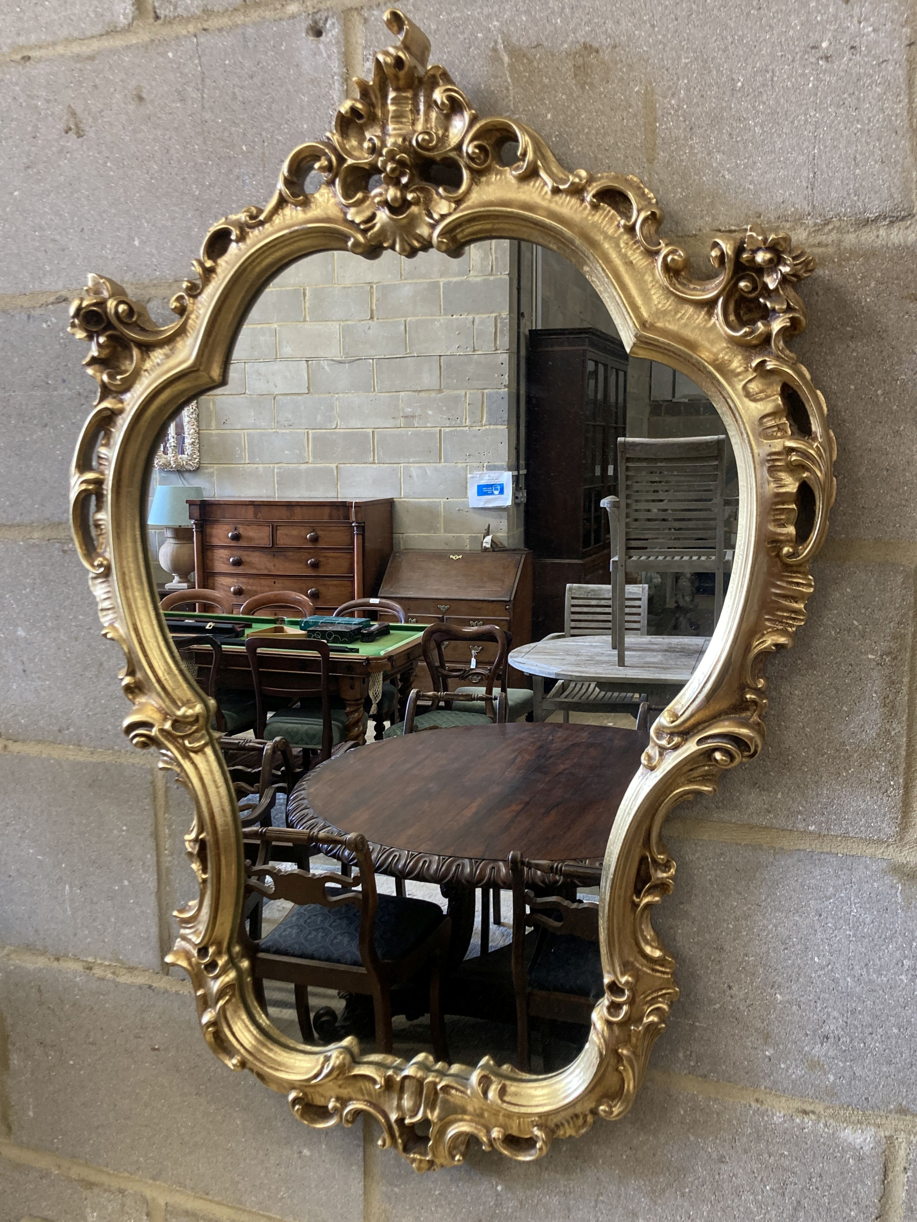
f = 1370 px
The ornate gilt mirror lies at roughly 1107 millimetres from the camera.
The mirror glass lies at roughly 1112 millimetres from the camera.
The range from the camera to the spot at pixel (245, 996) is 1245 millimetres.
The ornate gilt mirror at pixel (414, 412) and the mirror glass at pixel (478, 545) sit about 120 millimetres from each other.
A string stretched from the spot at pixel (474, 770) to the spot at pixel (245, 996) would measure 323 millimetres.
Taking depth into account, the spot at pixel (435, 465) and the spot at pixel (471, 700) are 198 millimetres apart.
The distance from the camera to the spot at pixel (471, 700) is 1140 millimetres.
